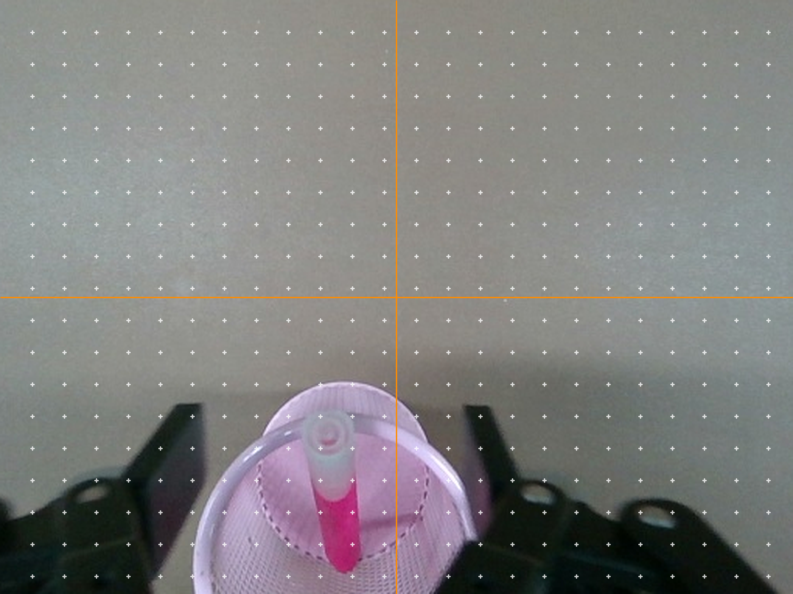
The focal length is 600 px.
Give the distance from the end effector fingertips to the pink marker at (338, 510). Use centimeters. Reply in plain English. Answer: The gap is 5.4 cm.
